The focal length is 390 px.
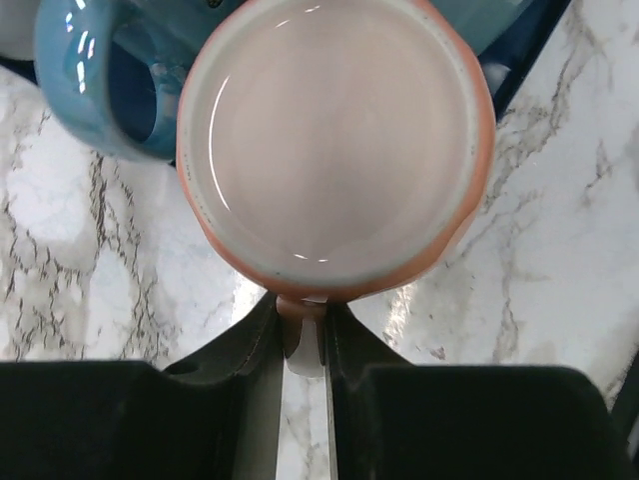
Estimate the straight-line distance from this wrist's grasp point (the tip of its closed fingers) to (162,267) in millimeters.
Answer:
100

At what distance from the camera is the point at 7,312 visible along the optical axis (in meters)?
0.211

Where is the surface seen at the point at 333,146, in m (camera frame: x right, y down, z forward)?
(0.003, -0.024, 0.095)

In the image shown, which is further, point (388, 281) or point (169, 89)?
point (169, 89)

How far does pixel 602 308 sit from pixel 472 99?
190 mm

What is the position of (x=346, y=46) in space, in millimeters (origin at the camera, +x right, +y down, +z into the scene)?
(6, -47, 92)

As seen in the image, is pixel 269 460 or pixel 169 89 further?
pixel 169 89

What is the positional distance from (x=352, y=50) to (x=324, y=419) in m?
0.197

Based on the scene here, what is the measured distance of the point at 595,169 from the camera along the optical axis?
0.206 meters

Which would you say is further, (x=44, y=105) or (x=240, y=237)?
(x=44, y=105)

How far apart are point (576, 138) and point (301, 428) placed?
219mm

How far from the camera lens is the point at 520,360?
22.1cm

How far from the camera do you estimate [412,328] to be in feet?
0.711

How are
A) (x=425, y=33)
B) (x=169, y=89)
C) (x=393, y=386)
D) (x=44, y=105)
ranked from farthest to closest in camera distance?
(x=44, y=105) → (x=169, y=89) → (x=425, y=33) → (x=393, y=386)

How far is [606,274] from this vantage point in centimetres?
21.5

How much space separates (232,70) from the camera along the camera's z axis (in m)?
0.095

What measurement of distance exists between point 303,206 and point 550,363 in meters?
0.200

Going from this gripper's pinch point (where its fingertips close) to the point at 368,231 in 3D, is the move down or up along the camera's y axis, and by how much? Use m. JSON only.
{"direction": "up", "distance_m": 0.022}

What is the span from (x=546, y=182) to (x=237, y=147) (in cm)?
17.9

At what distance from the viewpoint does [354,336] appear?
9.4 centimetres

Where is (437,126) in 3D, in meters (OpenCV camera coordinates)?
(0.027, -0.028, 0.092)

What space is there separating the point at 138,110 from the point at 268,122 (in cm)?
13.0

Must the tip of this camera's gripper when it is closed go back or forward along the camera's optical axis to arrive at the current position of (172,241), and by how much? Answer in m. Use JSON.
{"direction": "forward", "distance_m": 0.058}

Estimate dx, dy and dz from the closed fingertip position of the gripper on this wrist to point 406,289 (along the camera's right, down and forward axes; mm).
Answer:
(53, 6, 64)

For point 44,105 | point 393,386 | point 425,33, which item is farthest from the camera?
point 44,105

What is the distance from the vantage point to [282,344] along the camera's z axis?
0.416 feet

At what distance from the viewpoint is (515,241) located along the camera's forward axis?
21.1 centimetres
